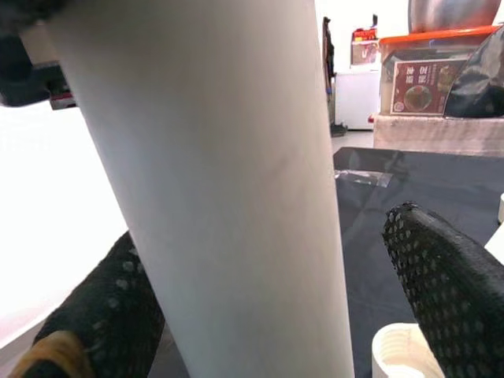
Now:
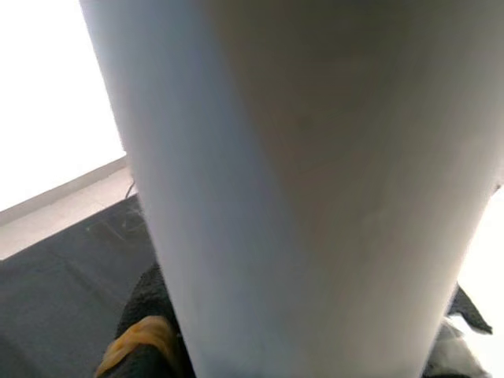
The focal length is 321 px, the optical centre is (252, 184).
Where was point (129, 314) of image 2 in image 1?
on the gripper
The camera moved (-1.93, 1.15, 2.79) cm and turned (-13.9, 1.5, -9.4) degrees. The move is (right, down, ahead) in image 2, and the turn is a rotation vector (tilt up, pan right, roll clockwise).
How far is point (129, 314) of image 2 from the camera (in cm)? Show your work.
Same point in image 1: it moves with the camera, so can't triangulate
Depth ≈ 6.9 cm
